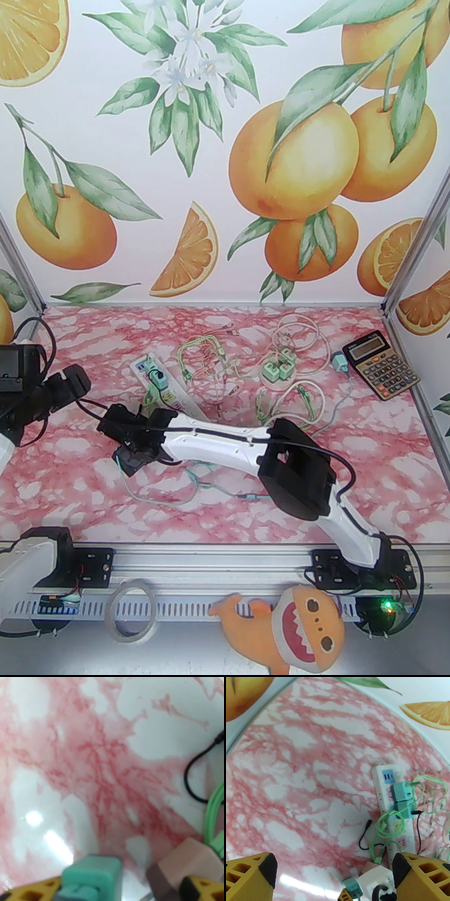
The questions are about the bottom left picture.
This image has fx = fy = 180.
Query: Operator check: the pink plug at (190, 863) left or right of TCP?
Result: right
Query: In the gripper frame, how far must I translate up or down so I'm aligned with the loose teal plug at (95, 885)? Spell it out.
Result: up: two centimetres
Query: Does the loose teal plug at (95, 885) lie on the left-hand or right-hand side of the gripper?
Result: left
